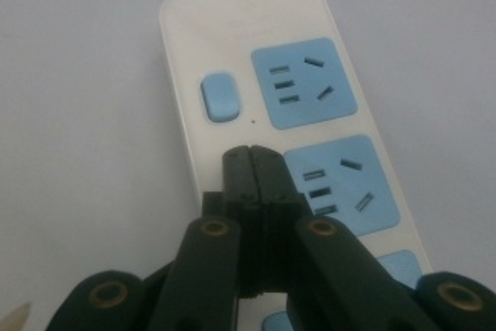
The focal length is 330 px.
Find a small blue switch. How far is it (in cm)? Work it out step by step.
Pixel: (219, 85)
Edge pixels: (205, 100), (238, 93)
Span in the image = √((238 − 205)² + (100 − 93)²) = 34 px
Physical span ≈ 1.2 cm
Distance from the camera = focal length × physical span ÷ span in the image = 330 × 1.2 ÷ 34 = 11.6 cm
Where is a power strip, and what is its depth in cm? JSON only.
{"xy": [268, 92], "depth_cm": 12.3}
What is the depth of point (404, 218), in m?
0.113
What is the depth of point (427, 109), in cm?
16.0
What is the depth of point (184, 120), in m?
0.119
